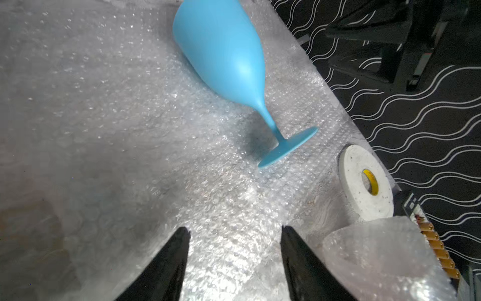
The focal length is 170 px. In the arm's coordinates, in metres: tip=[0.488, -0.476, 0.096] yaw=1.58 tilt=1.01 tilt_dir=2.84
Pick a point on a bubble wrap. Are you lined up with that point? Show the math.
Bubble wrap: pixel (221, 209)
Spot straight below the gripper: (203, 238)
Gap right in the picture ≈ 0.015 m
Gap up in the picture ≈ 0.025 m
Picture right, in the arm's axes = (cos(yaw), sin(yaw)) = (cos(1.58), sin(1.58)) = (-0.009, 1.000)
Picture up, in the arm's axes = (-sin(yaw), cos(yaw)) = (-1.000, -0.009)
Move = gap right × picture right + gap up × picture up = 0.015 × (-0.009, 1.000) + 0.025 × (-1.000, -0.009) = (-0.025, 0.015) m
Goal = tip + move = (0.488, -0.476) + (-0.025, 0.015) = (0.463, -0.461) m
Distance to move = √((-0.025)² + 0.015²) = 0.029 m
Lined up (within 0.02 m)? 0.029 ≥ 0.02, so no
